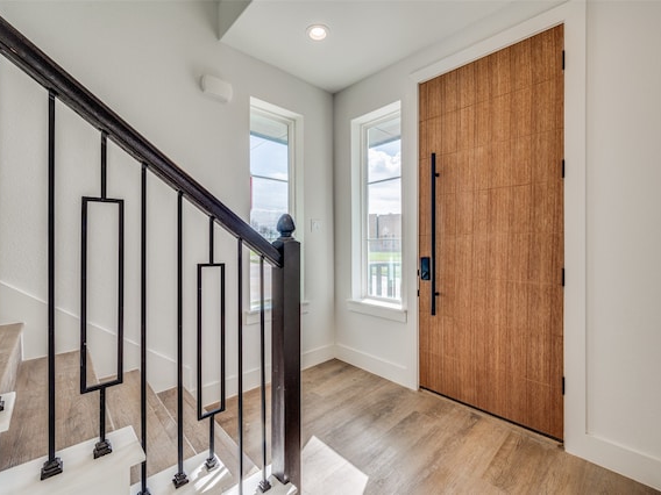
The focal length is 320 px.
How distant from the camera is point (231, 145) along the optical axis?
2.25 m

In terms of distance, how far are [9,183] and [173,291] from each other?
94cm

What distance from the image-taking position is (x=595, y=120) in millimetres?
1639

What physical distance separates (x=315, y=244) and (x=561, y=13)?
2171mm

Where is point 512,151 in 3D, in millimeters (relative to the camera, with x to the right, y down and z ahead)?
(1079, -570, 1901)

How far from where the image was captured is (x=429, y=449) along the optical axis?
5.69 ft

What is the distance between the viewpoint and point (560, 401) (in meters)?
1.77

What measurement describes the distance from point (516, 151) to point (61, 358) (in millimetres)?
2714

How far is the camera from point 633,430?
1556 mm

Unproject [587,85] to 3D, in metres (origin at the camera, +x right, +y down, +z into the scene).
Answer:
(1.32, -0.83, 1.65)

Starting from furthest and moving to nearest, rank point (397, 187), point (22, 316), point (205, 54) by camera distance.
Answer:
point (397, 187) > point (205, 54) > point (22, 316)

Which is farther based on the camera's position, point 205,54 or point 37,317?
point 205,54

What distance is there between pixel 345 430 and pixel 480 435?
0.78 meters

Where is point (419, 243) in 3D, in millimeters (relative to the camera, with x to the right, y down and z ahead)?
(659, -30, 2362)

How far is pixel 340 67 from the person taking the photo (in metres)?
2.55

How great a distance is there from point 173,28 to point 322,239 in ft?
6.13

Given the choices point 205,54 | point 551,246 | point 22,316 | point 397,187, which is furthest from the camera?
point 397,187

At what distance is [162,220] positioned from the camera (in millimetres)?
1953

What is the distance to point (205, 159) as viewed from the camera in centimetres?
213

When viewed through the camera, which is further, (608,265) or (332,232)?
(332,232)

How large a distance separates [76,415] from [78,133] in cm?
139

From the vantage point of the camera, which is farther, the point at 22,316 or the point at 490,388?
the point at 490,388

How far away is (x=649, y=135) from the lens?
4.92 feet
